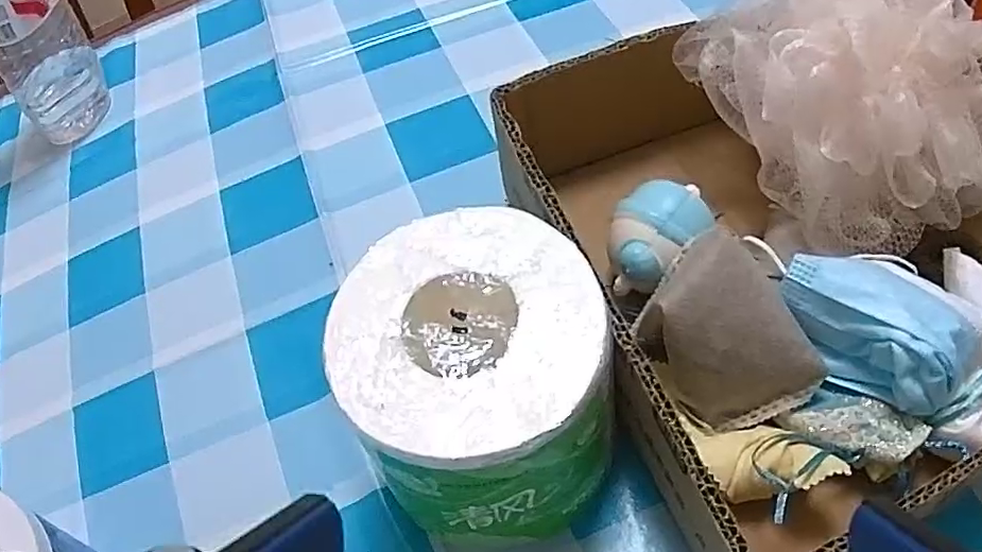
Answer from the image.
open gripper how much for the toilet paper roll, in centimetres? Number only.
9.3
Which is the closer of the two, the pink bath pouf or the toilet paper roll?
toilet paper roll
